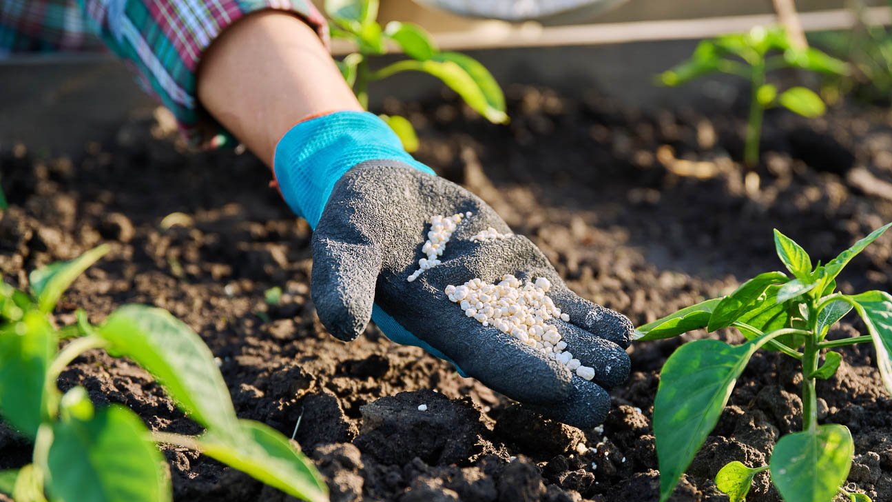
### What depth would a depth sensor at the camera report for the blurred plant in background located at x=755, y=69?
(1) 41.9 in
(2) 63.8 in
1

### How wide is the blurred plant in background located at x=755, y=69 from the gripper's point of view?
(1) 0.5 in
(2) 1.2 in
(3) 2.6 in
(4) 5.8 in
4

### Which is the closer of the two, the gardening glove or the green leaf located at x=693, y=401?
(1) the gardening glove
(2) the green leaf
2

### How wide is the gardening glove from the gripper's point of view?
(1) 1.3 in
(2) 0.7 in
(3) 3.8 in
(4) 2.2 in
3

